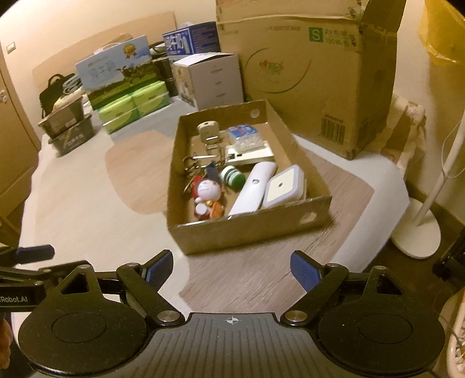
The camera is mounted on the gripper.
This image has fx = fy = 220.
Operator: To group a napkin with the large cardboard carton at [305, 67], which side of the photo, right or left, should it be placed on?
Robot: right
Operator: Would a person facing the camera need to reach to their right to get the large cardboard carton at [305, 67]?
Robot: no
